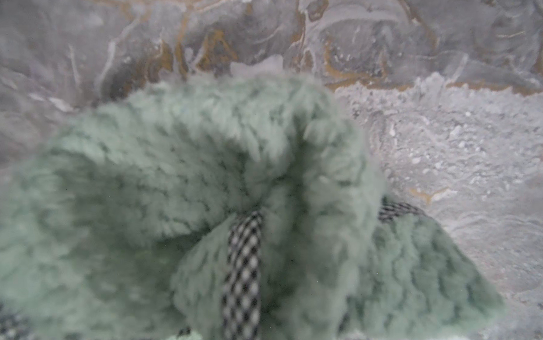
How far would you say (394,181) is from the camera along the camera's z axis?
10.1cm

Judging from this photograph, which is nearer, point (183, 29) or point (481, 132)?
point (183, 29)

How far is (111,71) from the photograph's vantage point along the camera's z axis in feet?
0.235

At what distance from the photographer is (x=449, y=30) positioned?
9.1 centimetres

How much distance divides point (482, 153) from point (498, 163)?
0.011 m

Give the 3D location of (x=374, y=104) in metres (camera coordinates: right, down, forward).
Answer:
(0.045, -0.027, 0.092)

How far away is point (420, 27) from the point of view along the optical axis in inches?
3.50

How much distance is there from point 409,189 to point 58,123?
0.497 ft

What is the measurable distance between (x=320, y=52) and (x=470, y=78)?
0.239 feet

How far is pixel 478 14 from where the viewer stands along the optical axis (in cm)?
9.2

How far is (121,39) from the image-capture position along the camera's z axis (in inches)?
2.77

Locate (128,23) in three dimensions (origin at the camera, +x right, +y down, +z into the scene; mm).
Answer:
(-51, -49, 70)

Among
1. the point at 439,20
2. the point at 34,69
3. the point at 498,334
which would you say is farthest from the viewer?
the point at 498,334

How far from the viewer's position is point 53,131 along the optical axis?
0.072 metres

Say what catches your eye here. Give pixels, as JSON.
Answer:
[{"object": "cloth", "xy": [200, 176]}]

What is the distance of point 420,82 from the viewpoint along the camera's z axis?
9.4 centimetres

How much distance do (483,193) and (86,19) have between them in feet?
0.620

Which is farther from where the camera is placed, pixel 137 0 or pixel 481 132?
pixel 481 132
